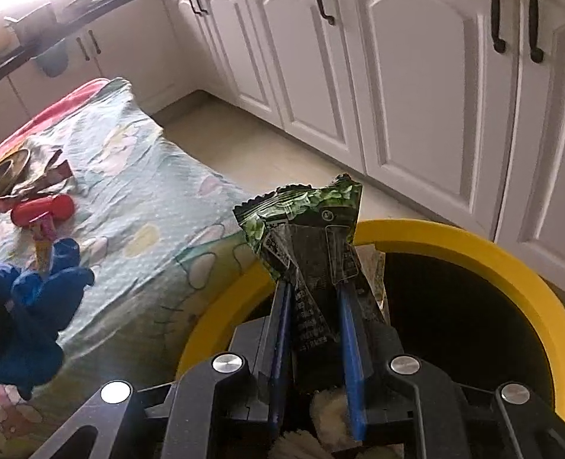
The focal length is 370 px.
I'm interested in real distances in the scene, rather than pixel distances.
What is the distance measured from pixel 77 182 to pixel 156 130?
0.394ft

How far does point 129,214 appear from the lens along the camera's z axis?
0.316 meters

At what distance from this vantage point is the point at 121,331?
0.233 metres

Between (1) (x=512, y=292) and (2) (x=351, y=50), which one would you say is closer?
(1) (x=512, y=292)

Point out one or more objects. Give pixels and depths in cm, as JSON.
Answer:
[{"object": "green snack wrapper", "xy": [304, 225], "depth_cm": 13.0}, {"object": "yellow-rimmed bin", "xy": [545, 294], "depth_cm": 20.4}]

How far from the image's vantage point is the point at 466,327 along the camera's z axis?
271mm

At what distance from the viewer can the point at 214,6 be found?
1.105m

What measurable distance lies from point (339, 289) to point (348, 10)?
0.707 metres

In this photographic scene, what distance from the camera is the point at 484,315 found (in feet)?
0.825

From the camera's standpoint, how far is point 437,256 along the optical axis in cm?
26.5

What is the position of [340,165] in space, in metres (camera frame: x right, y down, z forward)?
(0.188, -0.209, 1.167)

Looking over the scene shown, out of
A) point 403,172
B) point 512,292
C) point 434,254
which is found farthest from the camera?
point 403,172

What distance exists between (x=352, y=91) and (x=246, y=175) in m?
0.573

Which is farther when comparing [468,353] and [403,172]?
[403,172]

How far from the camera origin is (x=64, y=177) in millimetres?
396

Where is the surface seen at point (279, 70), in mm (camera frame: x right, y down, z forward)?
(-14, -479, 1029)

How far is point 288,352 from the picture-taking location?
9.4 centimetres

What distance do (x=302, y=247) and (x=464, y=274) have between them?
0.615 ft
